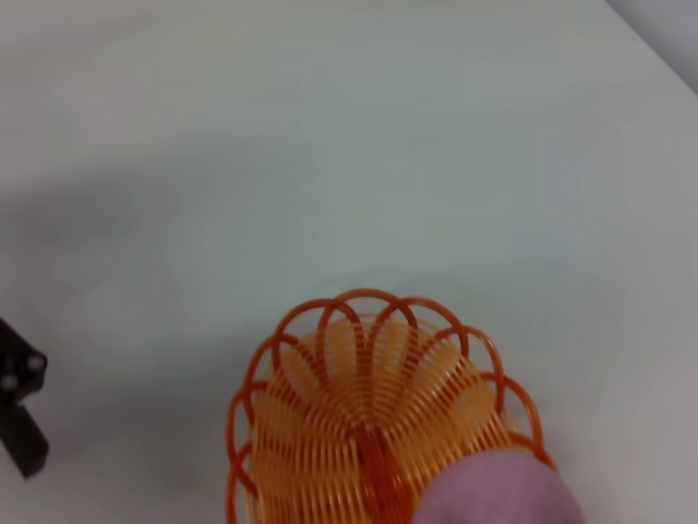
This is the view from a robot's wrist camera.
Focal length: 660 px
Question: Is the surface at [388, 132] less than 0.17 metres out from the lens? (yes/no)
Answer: no

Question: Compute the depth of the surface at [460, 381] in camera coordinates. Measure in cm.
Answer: Along the camera's viewing axis, the surface at [460, 381] is 29.1 centimetres out.

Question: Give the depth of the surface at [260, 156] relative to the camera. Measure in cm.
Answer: In camera coordinates, the surface at [260, 156] has a depth of 40.7 centimetres.

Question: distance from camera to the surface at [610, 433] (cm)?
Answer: The surface at [610, 433] appears at a camera distance of 30.1 centimetres.

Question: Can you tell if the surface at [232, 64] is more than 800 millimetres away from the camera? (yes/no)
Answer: no

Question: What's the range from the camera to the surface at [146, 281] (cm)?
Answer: The surface at [146, 281] has a depth from the camera of 35.6 centimetres.

